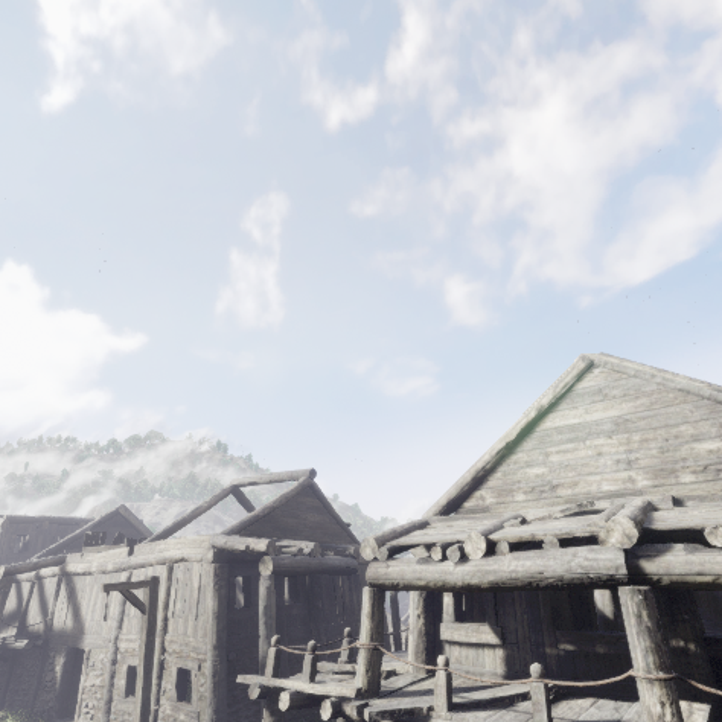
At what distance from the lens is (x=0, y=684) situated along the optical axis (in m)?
18.5

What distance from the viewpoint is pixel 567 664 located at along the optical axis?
28.8ft

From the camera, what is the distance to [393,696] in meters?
8.52

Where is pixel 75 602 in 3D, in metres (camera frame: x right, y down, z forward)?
(-11.16, 9.48, 17.83)

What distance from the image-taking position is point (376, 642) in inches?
347

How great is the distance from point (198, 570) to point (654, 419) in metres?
13.1

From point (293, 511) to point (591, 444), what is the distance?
11.8 meters

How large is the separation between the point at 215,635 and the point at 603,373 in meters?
12.3

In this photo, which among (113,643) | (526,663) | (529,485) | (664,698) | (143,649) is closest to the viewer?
(664,698)

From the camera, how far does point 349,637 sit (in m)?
11.6

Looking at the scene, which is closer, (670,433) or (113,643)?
(670,433)

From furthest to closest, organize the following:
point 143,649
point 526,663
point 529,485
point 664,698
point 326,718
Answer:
point 143,649
point 529,485
point 526,663
point 326,718
point 664,698

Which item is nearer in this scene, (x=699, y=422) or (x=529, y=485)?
(x=699, y=422)

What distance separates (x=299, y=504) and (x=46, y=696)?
11457mm

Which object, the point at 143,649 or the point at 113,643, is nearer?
the point at 143,649

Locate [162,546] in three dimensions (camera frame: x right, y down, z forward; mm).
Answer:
(-6969, 6528, 16256)

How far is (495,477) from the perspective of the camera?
36.6ft

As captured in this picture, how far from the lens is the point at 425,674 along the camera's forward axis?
32.5ft

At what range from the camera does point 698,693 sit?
7.42 meters

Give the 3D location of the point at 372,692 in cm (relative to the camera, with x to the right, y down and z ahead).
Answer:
(17, 590, 846)

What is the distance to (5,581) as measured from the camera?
56.9 ft

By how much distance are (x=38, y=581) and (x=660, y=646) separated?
23062 millimetres

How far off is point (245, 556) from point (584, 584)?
11427mm
